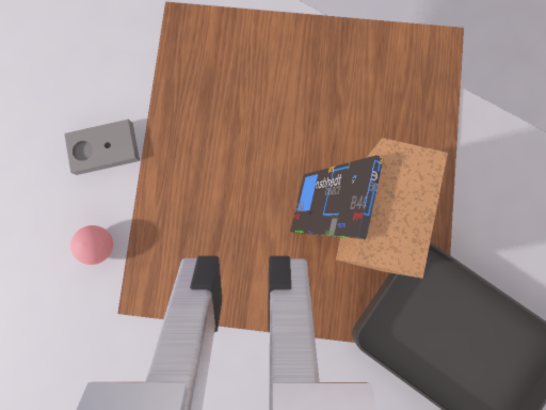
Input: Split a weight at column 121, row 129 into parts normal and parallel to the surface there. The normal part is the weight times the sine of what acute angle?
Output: about 90 degrees
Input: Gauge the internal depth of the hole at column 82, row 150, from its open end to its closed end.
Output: about 0.6 cm
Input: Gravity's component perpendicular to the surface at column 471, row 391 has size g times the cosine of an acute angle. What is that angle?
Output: about 0 degrees
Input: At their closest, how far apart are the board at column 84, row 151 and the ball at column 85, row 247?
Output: about 6.1 cm
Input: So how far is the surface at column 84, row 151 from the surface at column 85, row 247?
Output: about 11.0 cm
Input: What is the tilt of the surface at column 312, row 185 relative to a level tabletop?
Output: about 69 degrees
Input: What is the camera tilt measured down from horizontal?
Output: about 83 degrees
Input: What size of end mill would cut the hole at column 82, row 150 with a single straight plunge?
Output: about 2.2 cm
